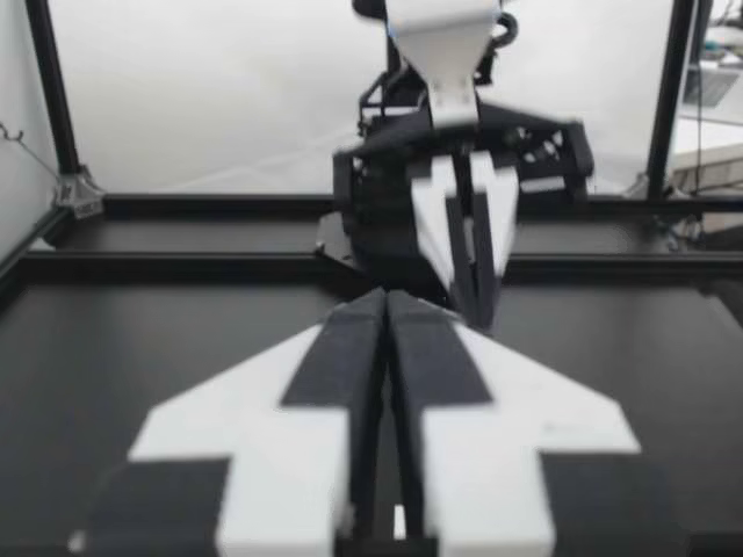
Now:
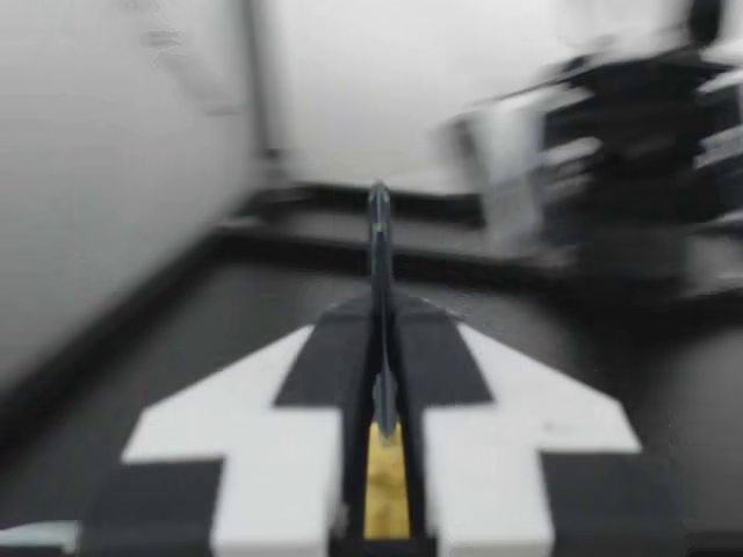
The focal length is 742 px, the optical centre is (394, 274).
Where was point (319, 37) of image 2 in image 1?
[104, 53]
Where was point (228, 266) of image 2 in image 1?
[40, 291]
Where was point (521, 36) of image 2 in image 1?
[301, 39]
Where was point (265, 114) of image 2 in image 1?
[58, 133]
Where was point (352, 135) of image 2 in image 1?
[150, 144]
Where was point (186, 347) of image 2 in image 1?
[8, 378]
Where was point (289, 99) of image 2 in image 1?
[81, 114]
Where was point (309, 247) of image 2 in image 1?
[120, 263]
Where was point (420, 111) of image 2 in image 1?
[215, 116]
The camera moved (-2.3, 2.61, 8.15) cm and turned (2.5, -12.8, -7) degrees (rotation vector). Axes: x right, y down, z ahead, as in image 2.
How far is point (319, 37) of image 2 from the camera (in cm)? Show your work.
In image 1: (104, 53)
Lens distortion: small
Corrected for the turn = (104, 53) rotated by (-2.5, 12.8, 7) degrees = (309, 77)
Disparity in y = 77 - 37 = 40 px
Pixels from centre = 77 - 274 = -197 px
Depth = (focal length * move down - pixels from centre * move ahead) / disparity = (742 * 2.61 - (-197) * 8.15) / 40 = (1936.62 - (-1605.55)) / 40 = 3542.17 / 40 = 88.6 cm
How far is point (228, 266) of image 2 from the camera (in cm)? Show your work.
In image 1: (40, 291)
Lens distortion: small
Corrected for the turn = (40, 291) rotated by (-2.5, 12.8, 7) degrees = (225, 291)
Disparity in y = 291 - 266 = 25 px
Pixels from centre = 291 - 274 = 17 px
Depth = (focal length * move down - pixels from centre * move ahead) / disparity = (742 * 2.61 - 17 * 8.15) / 25 = (1936.62 - 138.55) / 25 = 1798.07 / 25 = 71.9 cm
